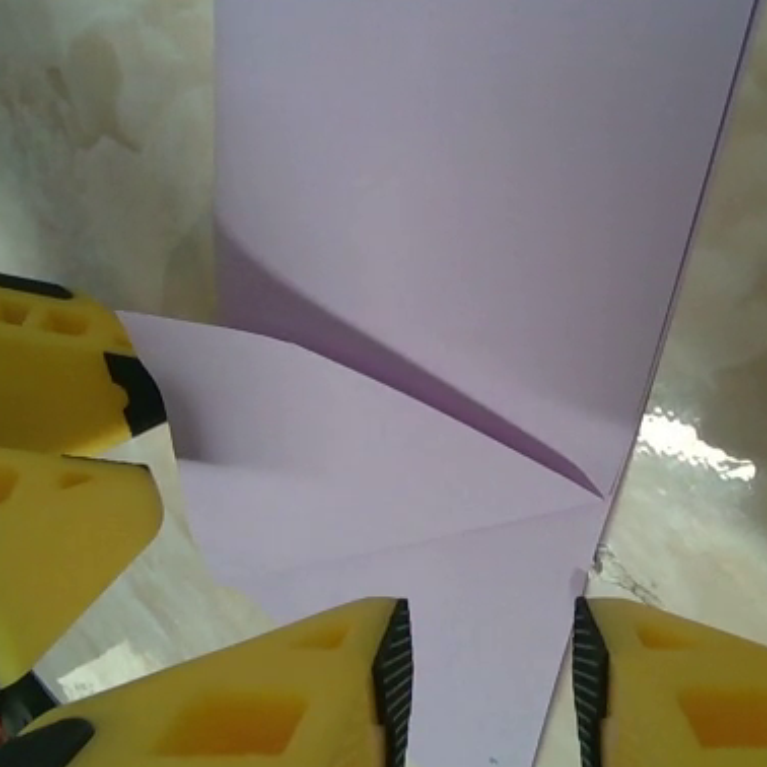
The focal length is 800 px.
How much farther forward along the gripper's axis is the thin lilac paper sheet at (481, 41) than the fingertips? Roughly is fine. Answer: approx. 5 centimetres
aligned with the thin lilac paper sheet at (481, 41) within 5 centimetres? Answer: nope
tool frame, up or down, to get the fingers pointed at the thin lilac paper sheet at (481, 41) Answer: up
